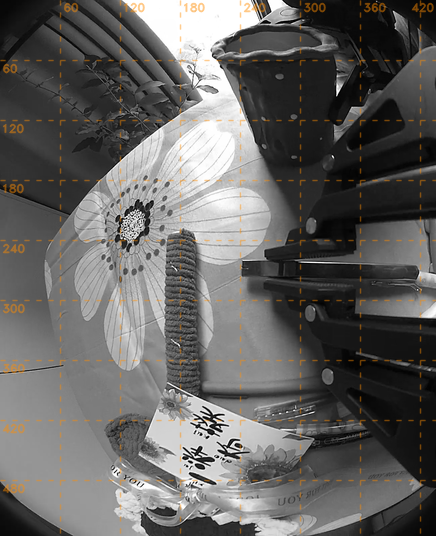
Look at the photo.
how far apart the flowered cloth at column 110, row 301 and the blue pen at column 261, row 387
That's roughly 15.8cm.
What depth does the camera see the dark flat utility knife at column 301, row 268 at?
Around 11.9cm.
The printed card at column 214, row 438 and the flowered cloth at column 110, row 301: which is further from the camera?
I'd go with the flowered cloth.
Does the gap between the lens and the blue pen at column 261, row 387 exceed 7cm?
yes
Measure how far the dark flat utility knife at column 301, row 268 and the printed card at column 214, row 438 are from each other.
Around 12.7cm.
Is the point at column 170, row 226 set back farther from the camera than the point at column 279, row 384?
yes
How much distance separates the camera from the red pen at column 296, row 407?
10.9cm.
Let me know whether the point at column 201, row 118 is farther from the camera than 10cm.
yes
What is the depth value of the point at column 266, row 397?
Roughly 12.2cm.
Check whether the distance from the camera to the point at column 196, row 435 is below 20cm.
yes
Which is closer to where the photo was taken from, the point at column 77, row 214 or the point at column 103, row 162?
That's the point at column 77, row 214.
